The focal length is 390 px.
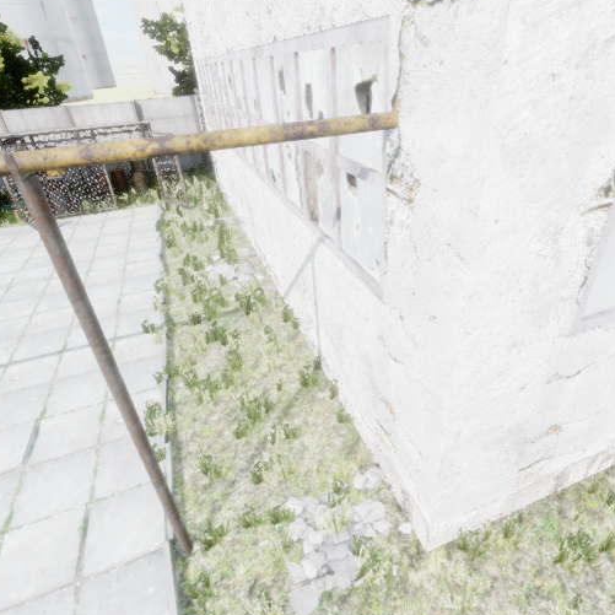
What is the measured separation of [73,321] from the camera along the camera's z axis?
9.51 m

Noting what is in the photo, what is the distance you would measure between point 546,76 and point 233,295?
8276 millimetres

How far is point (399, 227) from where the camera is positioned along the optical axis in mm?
3387

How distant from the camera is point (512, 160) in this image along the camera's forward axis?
229 centimetres

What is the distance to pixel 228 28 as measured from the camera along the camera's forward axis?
8.26 metres

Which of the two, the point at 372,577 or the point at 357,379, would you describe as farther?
the point at 357,379

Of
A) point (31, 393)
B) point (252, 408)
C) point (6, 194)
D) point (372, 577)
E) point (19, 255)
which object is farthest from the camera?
point (6, 194)

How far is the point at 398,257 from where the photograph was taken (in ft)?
11.6

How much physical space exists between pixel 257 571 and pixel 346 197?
4900 millimetres

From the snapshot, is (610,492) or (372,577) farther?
(610,492)

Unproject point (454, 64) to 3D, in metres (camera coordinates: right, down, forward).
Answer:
(0.89, -1.47, 2.29)

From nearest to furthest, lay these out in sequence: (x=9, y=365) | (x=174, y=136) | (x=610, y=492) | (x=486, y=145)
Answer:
1. (x=486, y=145)
2. (x=174, y=136)
3. (x=610, y=492)
4. (x=9, y=365)

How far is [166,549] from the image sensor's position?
4760mm

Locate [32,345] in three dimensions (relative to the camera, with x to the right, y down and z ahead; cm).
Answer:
(-593, 80, 878)

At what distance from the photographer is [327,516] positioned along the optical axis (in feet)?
16.3

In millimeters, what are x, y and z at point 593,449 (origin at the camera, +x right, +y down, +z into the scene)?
(3551, 1756, 4784)

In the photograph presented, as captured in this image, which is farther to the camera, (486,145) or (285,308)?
(285,308)

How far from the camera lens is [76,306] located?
2.96 metres

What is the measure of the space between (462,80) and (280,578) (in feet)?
16.6

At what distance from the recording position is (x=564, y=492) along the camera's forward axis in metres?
5.01

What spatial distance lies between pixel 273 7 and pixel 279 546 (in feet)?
22.4

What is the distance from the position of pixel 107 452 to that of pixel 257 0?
7.23 meters

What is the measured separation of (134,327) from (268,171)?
4607 millimetres
